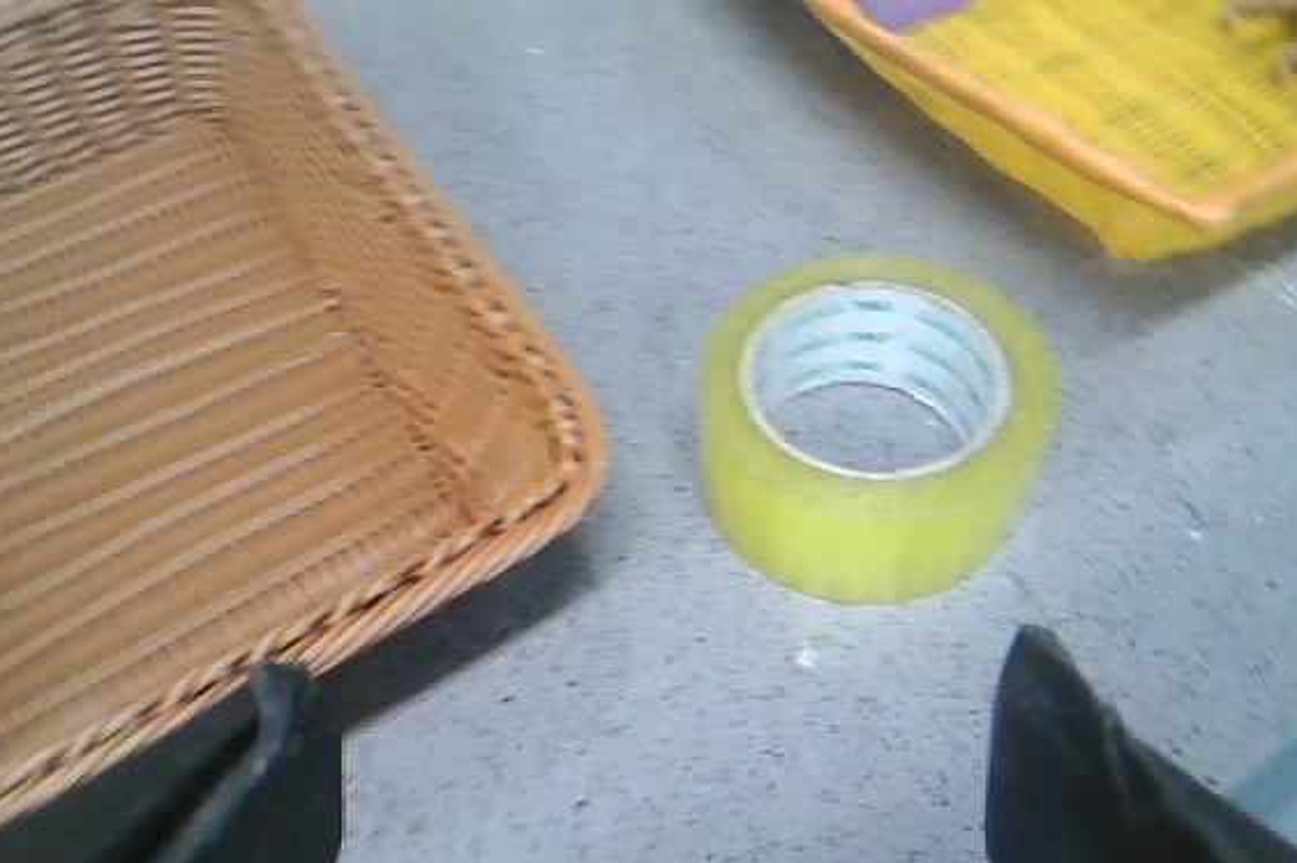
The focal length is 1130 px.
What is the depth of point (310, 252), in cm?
42.5
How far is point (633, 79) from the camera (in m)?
0.52
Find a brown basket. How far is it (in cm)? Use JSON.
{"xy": [264, 414], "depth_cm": 38.8}
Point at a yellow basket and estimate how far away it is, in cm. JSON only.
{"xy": [1141, 114], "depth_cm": 47.5}
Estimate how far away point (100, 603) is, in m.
0.35
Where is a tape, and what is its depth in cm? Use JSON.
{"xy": [919, 328], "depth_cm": 37.7}
